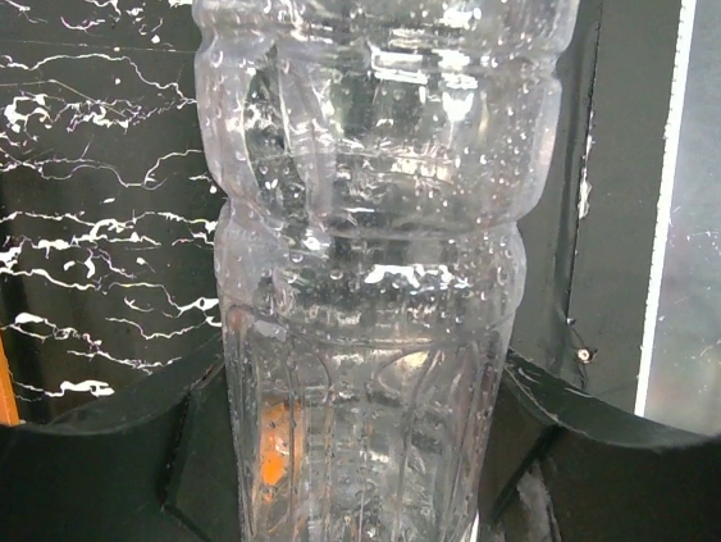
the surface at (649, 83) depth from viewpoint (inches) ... 14.7
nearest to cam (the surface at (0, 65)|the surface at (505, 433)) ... surface at (505, 433)
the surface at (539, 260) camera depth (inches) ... 15.5
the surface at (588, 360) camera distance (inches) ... 15.5
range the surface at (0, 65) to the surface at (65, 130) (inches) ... 3.3
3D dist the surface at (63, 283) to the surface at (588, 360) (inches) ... 17.9
